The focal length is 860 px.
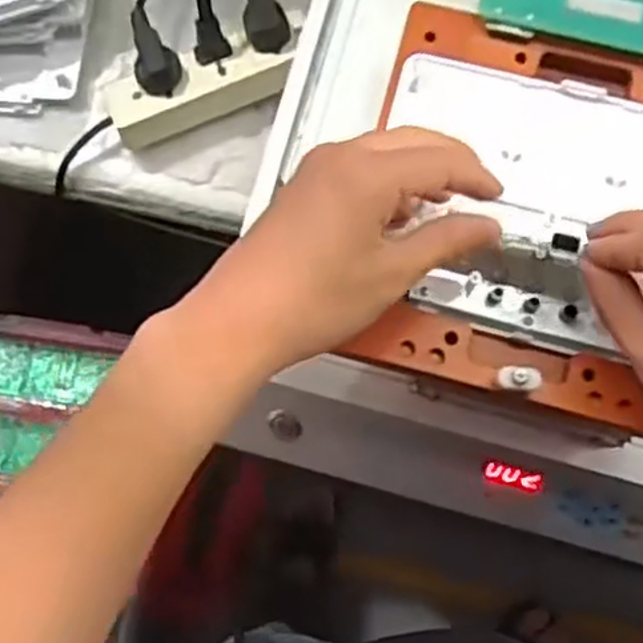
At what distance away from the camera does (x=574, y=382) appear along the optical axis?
436 mm

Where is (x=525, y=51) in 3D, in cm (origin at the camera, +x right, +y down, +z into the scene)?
(10.9, -14.5, 47.4)

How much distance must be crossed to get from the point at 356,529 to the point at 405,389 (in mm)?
917

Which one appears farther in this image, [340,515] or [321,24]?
[340,515]

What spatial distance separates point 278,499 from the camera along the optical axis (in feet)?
4.326

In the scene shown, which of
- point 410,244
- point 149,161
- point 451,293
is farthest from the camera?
point 149,161

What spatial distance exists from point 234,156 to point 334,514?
805 millimetres

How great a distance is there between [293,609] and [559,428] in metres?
0.946

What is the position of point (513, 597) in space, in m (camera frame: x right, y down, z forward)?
(0.290, 0.418, 1.321)

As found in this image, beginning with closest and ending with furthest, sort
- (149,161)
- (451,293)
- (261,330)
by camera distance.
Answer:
(261,330) → (451,293) → (149,161)

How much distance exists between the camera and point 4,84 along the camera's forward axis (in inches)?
27.15

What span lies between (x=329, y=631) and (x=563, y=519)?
92.4 centimetres

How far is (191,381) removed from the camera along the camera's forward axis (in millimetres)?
337

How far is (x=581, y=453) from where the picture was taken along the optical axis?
48.8cm

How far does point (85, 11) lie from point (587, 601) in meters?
1.055

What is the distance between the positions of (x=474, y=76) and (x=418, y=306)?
0.426ft

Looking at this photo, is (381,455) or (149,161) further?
(149,161)

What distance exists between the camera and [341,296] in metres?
0.362

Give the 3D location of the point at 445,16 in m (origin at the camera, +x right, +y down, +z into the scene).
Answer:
(0.067, -0.165, 0.474)

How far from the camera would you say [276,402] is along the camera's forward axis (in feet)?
1.687

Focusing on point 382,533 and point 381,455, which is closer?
point 381,455

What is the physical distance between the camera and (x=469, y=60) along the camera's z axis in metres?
0.472

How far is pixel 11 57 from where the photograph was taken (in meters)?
0.687
